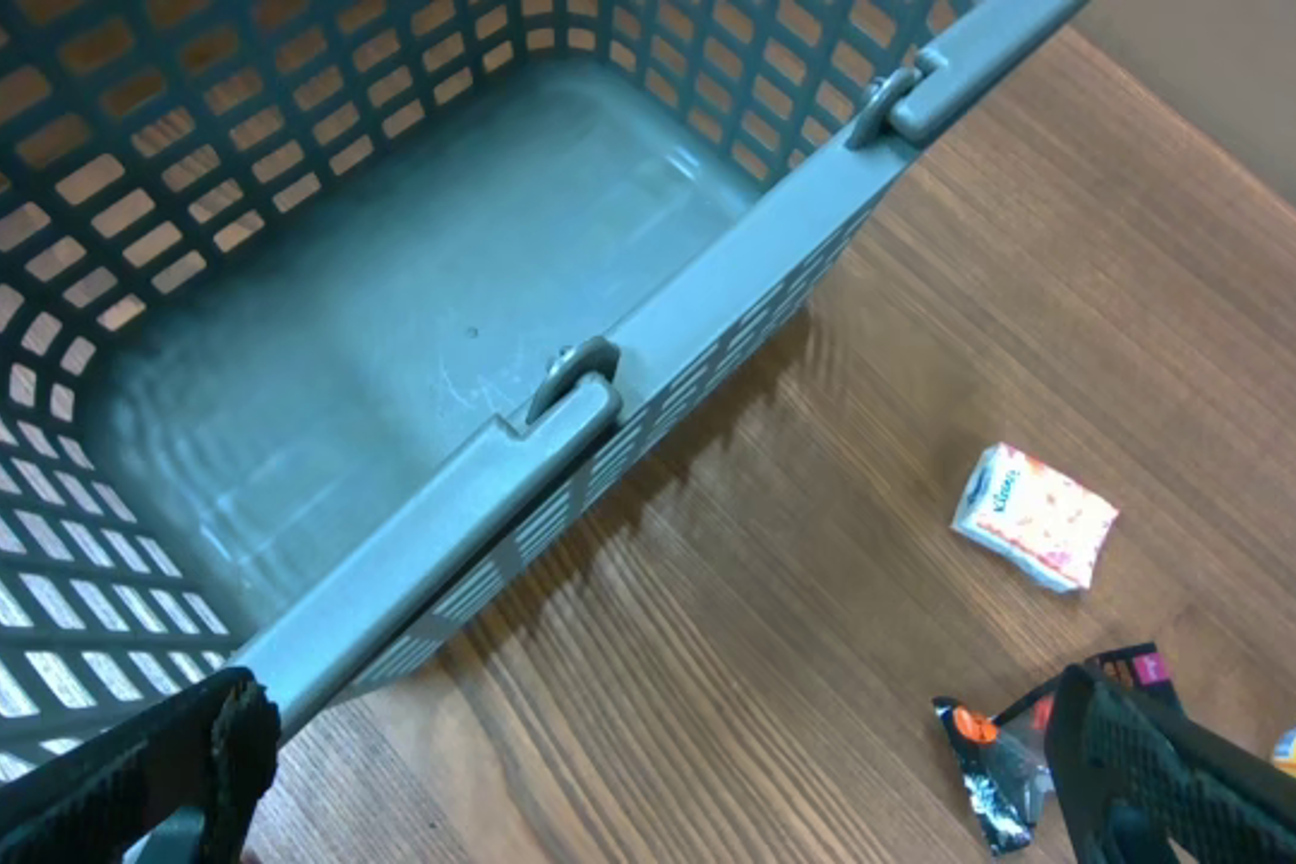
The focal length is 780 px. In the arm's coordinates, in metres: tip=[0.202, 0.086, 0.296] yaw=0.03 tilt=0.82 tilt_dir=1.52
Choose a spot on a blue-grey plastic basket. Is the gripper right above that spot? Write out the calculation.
Blue-grey plastic basket: at (279, 214)
Going straight down, the gripper lands at: (607, 723)
Gap right in the image ≈ -0.183 m
Gap up in the image ≈ 0.254 m
Image right, in the arm's axes = (cos(yaw), sin(yaw)) = (cos(0.03), sin(0.03)) = (1.000, 0.030)
Image up, in the arm's axes = (-sin(yaw), cos(yaw)) = (-0.030, 1.000)
Move = gap right × image right + gap up × image up = -0.183 × (1.000, 0.030) + 0.254 × (-0.030, 1.000) = (-0.191, 0.249) m
Target = tip + move = (0.202, 0.086) + (-0.191, 0.249) = (0.011, 0.335) m
Length of the move = √((-0.191)² + 0.249²) = 0.314 m
Lined up (within 0.02 m)? 0.314 ≥ 0.02, so no
